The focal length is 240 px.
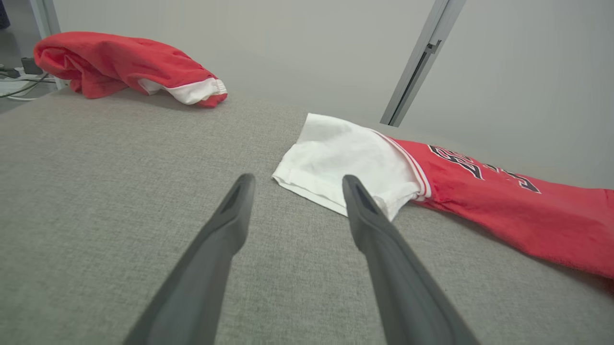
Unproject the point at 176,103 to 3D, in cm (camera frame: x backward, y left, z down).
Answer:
(-31.8, 17.7, -8.6)

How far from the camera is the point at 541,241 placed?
0.710 feet

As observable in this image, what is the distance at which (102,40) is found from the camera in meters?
0.25

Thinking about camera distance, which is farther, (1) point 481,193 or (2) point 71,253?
(1) point 481,193

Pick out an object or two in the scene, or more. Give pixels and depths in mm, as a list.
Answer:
- garment (504,211): 223 mm

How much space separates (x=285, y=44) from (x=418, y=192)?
1.834 feet

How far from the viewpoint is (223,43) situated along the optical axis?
63.1 cm

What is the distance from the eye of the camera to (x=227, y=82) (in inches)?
27.22

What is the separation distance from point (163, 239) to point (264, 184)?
0.09 metres

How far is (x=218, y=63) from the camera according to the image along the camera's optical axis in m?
0.66

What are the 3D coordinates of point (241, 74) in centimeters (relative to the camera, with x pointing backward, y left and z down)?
(-67.8, 18.8, -26.5)

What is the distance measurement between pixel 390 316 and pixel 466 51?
0.76 metres

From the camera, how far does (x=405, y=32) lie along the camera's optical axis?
59.1 cm

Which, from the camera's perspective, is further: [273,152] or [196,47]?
[196,47]

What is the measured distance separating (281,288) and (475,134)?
0.83m

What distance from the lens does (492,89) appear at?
2.153 feet

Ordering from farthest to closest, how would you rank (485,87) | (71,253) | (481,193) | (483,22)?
(485,87)
(483,22)
(481,193)
(71,253)

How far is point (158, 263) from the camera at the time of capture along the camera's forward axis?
0.15 metres
